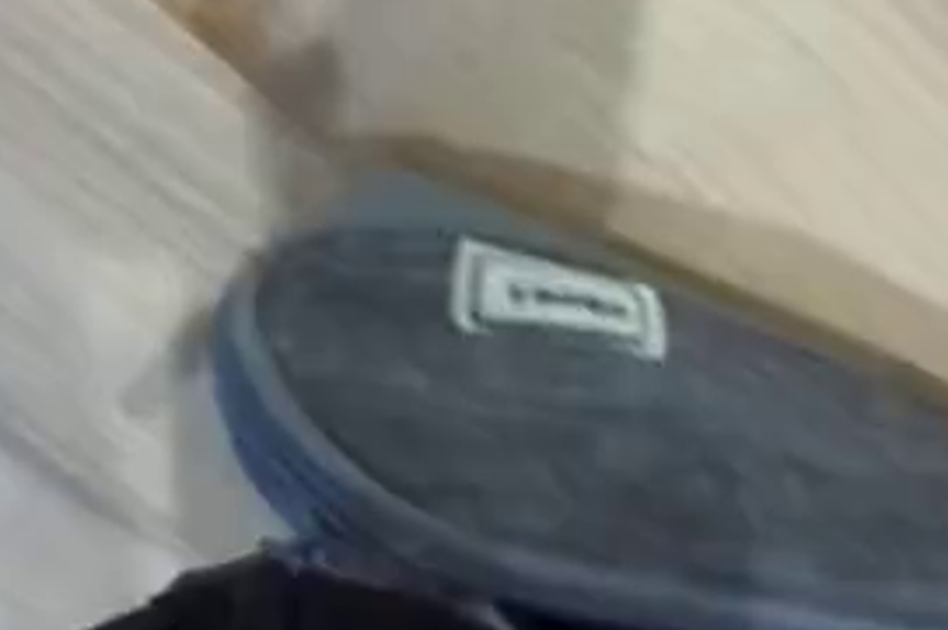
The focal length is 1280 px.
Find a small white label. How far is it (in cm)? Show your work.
Position in the image: (515, 288)
Endpoints: (456, 283), (663, 315)
Size in pixels = sqrt((663 - 456)^2 + (315 - 283)^2) = 209 px
Physical size: about 3.8 cm
Distance = focal length * physical size / size in pixels = 1280 * 3.8 / 209 = 23.3 cm
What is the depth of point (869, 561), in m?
0.199
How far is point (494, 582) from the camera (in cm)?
19.8
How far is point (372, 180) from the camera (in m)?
0.252
